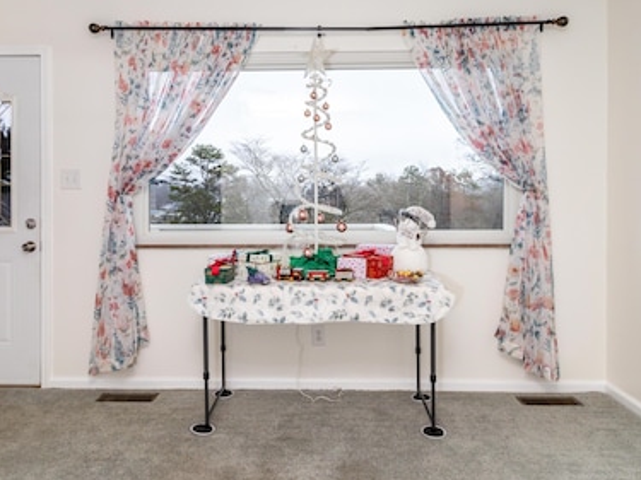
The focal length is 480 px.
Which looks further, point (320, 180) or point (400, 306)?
point (320, 180)

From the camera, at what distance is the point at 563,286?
3124 mm

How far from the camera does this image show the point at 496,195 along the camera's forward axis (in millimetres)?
3169

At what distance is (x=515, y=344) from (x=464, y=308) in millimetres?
357

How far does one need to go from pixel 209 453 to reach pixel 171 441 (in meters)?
0.24

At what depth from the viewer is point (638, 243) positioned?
111 inches

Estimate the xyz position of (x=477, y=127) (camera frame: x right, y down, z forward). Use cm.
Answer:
(95, -69, 300)

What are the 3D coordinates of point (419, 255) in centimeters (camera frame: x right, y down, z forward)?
(53, 8, 267)

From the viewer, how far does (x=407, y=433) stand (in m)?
2.58

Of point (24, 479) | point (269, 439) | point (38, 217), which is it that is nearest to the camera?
point (24, 479)

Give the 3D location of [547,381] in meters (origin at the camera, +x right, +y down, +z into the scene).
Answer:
(1.39, 0.87, 3.14)

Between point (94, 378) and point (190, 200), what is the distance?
1286 millimetres

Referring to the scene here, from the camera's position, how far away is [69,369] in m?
3.02

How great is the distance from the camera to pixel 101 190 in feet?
9.72

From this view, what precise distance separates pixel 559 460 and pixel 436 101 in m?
2.05

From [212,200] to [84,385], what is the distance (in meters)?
1.43

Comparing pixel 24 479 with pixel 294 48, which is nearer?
pixel 24 479

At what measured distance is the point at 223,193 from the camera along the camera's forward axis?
3.10 m

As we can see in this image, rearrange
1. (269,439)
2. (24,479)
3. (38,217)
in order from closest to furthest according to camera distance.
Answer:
(24,479)
(269,439)
(38,217)

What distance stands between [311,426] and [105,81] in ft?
7.87

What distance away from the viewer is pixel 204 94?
2903 mm

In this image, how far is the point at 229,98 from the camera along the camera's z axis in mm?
3045

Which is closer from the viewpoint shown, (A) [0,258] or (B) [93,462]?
(B) [93,462]
